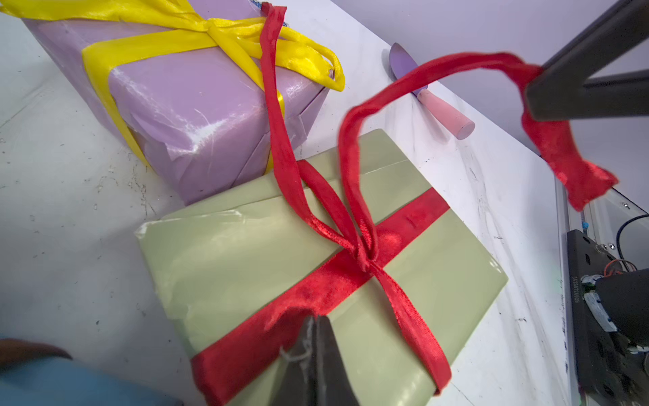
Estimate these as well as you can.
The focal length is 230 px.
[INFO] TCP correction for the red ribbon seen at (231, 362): 1.3 inches left, 0.0 inches down
